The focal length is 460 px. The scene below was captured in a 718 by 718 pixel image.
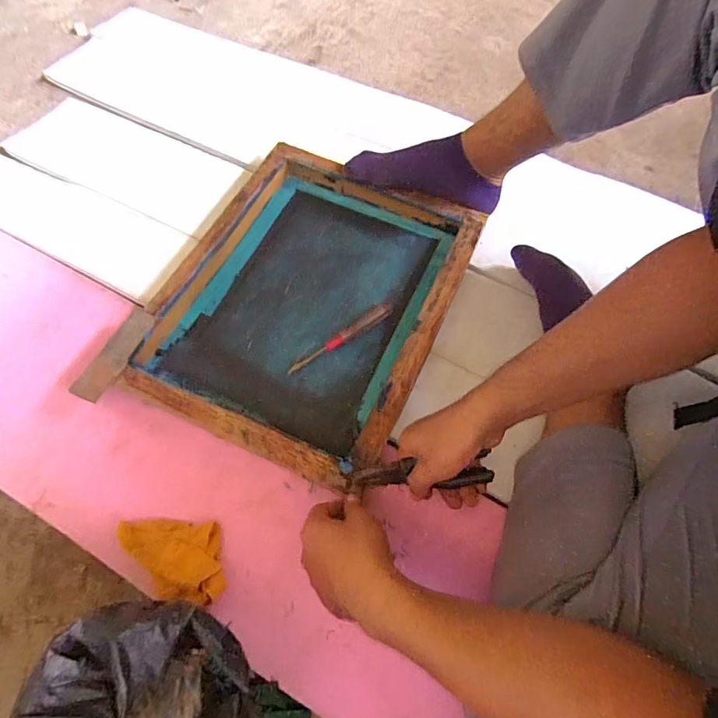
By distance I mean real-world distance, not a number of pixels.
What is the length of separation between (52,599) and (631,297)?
2.094 ft

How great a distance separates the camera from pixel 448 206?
2.182 feet

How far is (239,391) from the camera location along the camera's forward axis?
0.572m

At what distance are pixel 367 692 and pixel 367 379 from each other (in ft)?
1.091

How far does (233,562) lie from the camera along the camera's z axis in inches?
18.96

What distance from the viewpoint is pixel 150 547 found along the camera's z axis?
1.595ft

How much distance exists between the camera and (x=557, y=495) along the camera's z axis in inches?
18.70

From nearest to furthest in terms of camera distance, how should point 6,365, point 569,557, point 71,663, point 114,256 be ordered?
1. point 71,663
2. point 569,557
3. point 6,365
4. point 114,256

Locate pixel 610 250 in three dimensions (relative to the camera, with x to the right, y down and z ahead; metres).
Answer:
(0.445, -0.192, 0.806)

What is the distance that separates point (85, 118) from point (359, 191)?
49.3cm

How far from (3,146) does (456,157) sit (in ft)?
2.388

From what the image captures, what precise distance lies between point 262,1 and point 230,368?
2.783 feet

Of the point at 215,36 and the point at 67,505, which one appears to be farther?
the point at 215,36

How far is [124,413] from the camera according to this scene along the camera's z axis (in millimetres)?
559

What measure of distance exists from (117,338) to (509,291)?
52.5 centimetres

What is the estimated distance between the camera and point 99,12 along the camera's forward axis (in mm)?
971

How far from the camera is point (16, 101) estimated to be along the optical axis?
2.623ft

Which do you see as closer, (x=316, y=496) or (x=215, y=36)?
(x=316, y=496)

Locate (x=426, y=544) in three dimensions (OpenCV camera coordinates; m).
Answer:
(0.076, 0.209, 0.514)

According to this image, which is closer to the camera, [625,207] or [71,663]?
[71,663]

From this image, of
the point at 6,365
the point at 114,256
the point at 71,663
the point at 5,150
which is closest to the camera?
the point at 71,663

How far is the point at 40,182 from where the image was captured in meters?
0.715

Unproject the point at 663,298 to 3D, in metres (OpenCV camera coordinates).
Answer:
(0.239, -0.047, 0.358)
